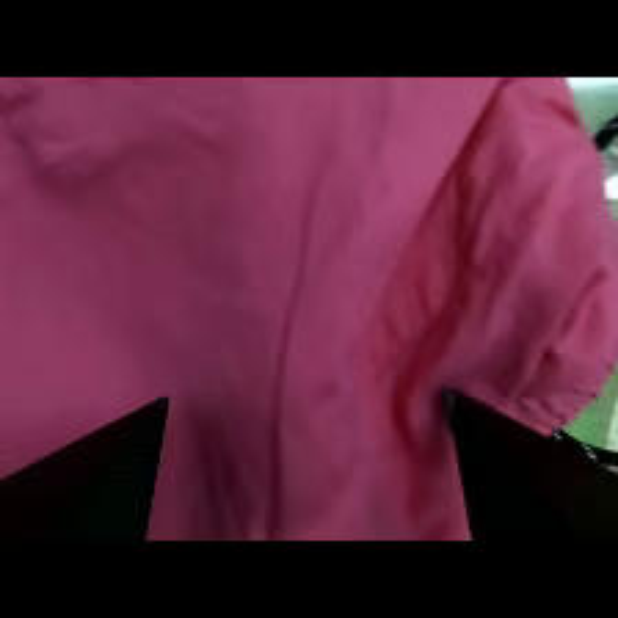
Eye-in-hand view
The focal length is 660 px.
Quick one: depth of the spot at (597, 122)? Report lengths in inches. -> about 8.4 in
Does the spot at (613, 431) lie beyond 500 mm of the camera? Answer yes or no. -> no
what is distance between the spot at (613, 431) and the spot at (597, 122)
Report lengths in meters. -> about 0.101 m
